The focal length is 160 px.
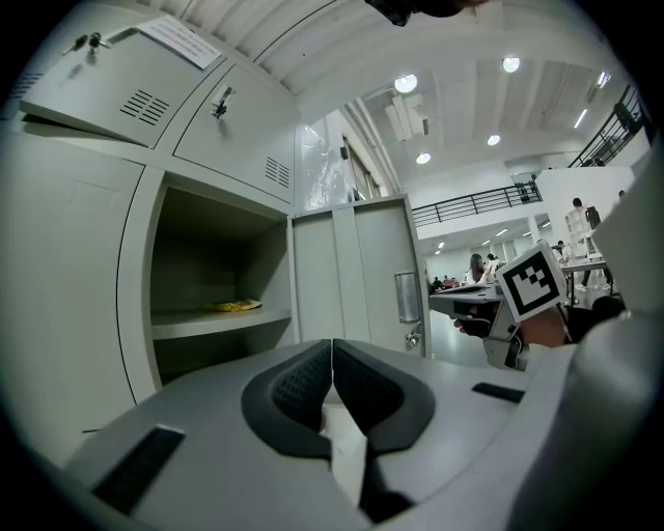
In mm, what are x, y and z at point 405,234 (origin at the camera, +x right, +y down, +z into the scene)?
(144, -55, 286)

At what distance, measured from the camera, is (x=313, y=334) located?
297 mm

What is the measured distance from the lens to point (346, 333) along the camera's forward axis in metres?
0.276

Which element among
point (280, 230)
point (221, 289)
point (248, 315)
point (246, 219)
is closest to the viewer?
point (248, 315)

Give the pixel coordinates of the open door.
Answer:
[353,279]

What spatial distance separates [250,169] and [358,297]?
32.6 cm

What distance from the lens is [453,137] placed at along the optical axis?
8.619 feet

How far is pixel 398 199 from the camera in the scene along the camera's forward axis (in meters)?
0.291

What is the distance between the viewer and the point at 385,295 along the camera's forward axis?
0.912 feet

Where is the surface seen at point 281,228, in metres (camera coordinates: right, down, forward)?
(-0.130, -0.092, 0.400)

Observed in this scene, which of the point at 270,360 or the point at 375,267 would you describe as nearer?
the point at 270,360

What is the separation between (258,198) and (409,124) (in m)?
4.278

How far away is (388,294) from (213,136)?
17.23 inches

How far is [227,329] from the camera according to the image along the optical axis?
0.757 ft

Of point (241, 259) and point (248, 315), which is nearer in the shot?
point (248, 315)

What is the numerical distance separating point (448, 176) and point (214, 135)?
18.192 ft

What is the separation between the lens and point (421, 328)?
25.2 cm

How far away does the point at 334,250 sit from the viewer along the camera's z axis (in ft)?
1.017
